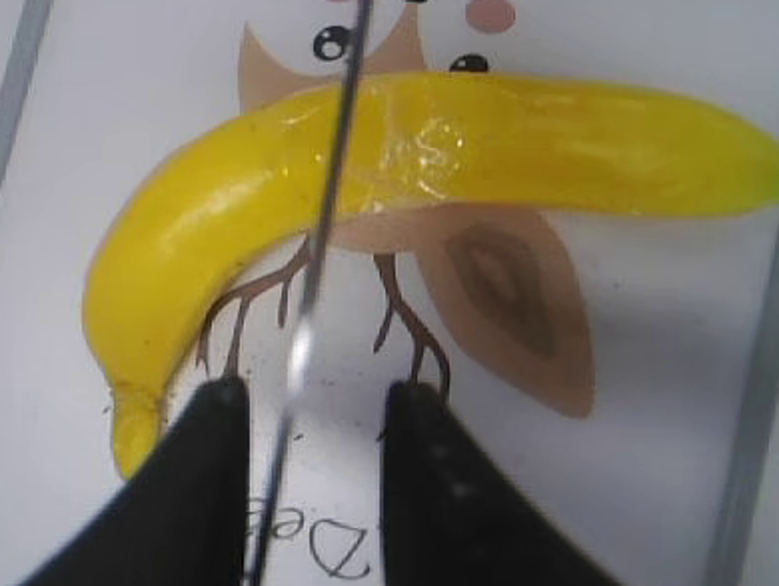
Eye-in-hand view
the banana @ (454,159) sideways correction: Right: 3.5 cm
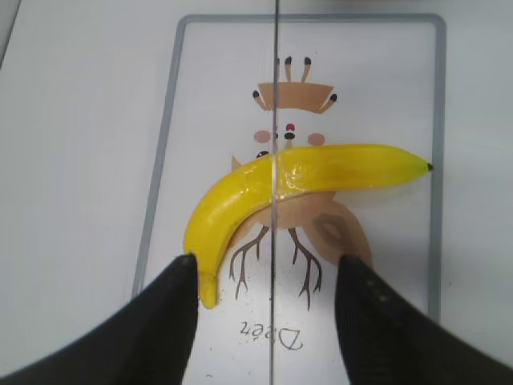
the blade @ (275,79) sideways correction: Right: 1.0 cm
